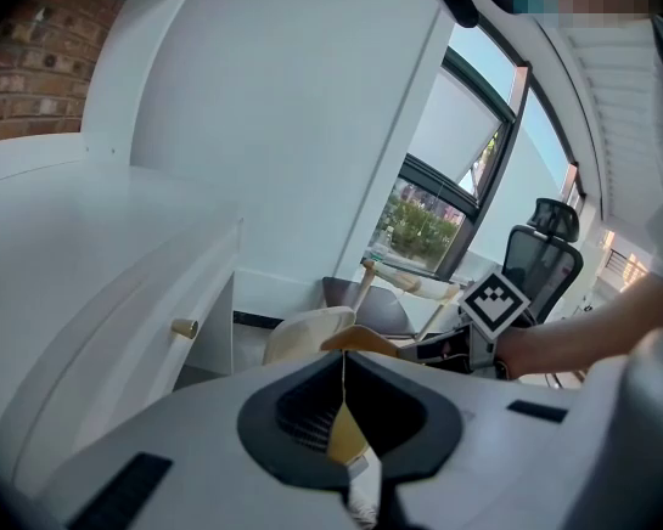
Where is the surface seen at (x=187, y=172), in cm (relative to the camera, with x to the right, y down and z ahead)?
(-57.7, -36.4, 58.7)

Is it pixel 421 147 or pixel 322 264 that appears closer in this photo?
pixel 322 264

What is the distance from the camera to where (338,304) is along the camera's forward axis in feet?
2.34

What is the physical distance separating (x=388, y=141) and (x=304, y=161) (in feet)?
1.18

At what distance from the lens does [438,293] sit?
1.520 feet

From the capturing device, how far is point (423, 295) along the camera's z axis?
0.46 meters

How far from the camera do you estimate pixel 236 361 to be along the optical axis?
0.75m

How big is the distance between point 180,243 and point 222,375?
2.554 feet

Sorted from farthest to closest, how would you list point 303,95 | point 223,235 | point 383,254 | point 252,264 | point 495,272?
point 383,254 → point 252,264 → point 303,95 → point 223,235 → point 495,272

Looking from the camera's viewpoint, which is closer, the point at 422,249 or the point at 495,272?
the point at 495,272

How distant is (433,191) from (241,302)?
132.3 centimetres

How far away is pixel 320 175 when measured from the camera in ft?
2.25

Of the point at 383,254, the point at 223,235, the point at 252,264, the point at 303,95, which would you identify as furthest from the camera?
the point at 383,254

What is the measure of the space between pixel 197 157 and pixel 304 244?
1.873ft

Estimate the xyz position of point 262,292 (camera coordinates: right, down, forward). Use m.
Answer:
(-0.337, 0.134, 0.869)

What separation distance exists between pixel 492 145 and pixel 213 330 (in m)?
2.18

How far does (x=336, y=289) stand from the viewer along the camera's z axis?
31.72 inches

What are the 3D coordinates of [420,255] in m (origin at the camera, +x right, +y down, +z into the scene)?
(0.723, -0.073, 1.401)

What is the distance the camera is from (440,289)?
1.519 feet

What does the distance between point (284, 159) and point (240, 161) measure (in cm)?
17.0

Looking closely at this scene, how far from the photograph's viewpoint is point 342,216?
0.78m

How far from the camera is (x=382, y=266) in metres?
0.45

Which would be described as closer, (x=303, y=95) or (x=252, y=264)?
(x=303, y=95)
